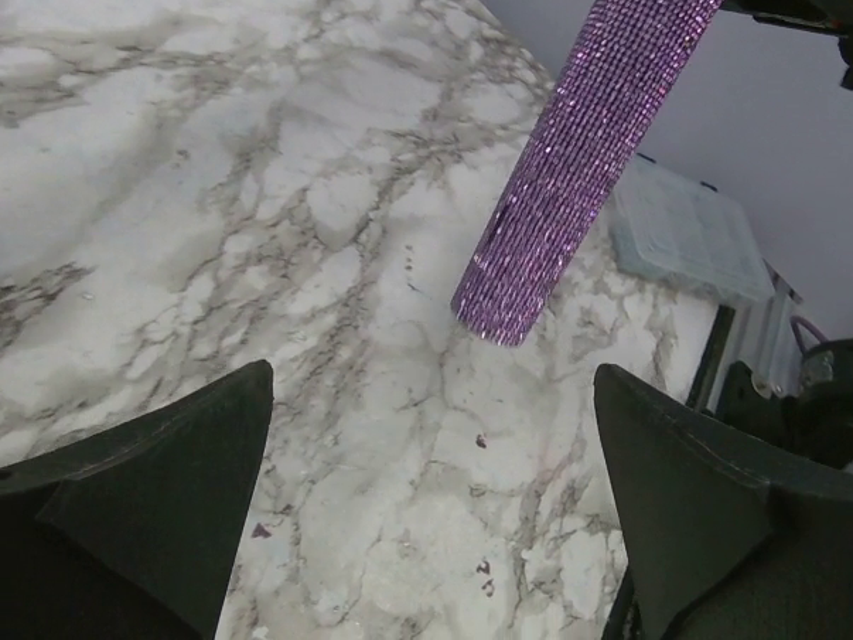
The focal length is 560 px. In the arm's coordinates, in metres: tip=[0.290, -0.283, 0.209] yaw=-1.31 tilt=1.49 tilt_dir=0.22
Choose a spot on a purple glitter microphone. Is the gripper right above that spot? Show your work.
Purple glitter microphone: pixel (655, 6)
Spot straight below the gripper: (267, 528)
Error right in the picture ≈ 0.045 m
Error up in the picture ≈ 0.116 m
Picture right, in the arm's axes = (cos(yaw), sin(yaw)) = (cos(-1.31), sin(-1.31)) = (0.258, -0.966)
Picture up, in the arm's axes = (-sin(yaw), cos(yaw)) = (0.966, 0.258)
Move = error right × picture right + error up × picture up = 0.045 × (0.258, -0.966) + 0.116 × (0.966, 0.258) = (0.124, -0.014) m
Goal = tip + move = (0.290, -0.283) + (0.124, -0.014) = (0.414, -0.297) m
Length of the move = √(0.124² + (-0.014)²) = 0.125 m
Lined up (within 0.02 m)? 0.125 ≥ 0.02, so no
